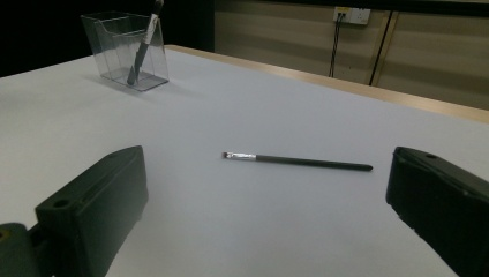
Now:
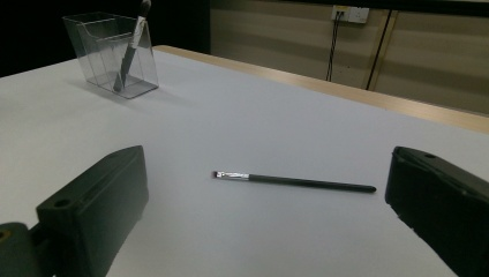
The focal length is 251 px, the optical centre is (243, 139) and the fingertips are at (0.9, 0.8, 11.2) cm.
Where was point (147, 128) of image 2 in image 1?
[159, 117]
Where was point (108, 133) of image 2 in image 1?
[124, 121]
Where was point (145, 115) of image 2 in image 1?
[158, 106]
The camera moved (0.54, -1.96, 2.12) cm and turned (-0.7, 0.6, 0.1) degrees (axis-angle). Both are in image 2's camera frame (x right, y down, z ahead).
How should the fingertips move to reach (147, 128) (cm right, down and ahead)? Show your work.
In image 1: (159, 117)
Lens distortion: small
Without the rotation = (159, 117) rotated by (0.7, -0.6, -0.1) degrees = (156, 114)
Parallax in y = 114 - 128 = -14 px
Pixels from centre = 114 - 139 = -25 px
Depth = (focal length × move down - pixels from centre × move ahead) / parallax = (251 × (-1.96) - (-25) × 2.12) / (-14) = (-491.96 - (-53)) / (-14) = -438.96 / (-14) = 31.4 cm
Right of the camera = (x - centre x) × depth / focal length = (147 - 243) × 31.4 / 251 = -12.0 cm
Down from the camera = (y - centre y) × depth / focal length = (128 - 139) × 31.4 / 251 = -1.4 cm
Offset = (right, down, depth) - fingertips = (-12.0, -1.4, 31.4) - (0.9, 0.8, 11.2) = (-12.9, -2.2, 20.2) cm
Between the fingers? no
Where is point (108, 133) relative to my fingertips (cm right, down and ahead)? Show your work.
In image 1: (124, 121)
Lens distortion: small
Without the rotation = (124, 121) rotated by (0.7, -0.6, -0.1) degrees = (121, 118)
Parallax in y = 118 - 133 = -15 px
Pixels from centre = 118 - 139 = -21 px
Depth = (focal length × move down - pixels from centre × move ahead) / parallax = (251 × (-1.96) - (-21) × 2.12) / (-15) = (-491.96 - (-44.52)) / (-15) = -447.44 / (-15) = 29.8 cm
Right of the camera = (x - centre x) × depth / focal length = (108 - 243) × 29.8 / 251 = -16.0 cm
Down from the camera = (y - centre y) × depth / focal length = (133 - 139) × 29.8 / 251 = -0.7 cm
Offset = (right, down, depth) - fingertips = (-16.0, -0.7, 29.8) - (0.9, 0.8, 11.2) = (-16.9, -1.5, 18.6) cm
Between the fingers? no
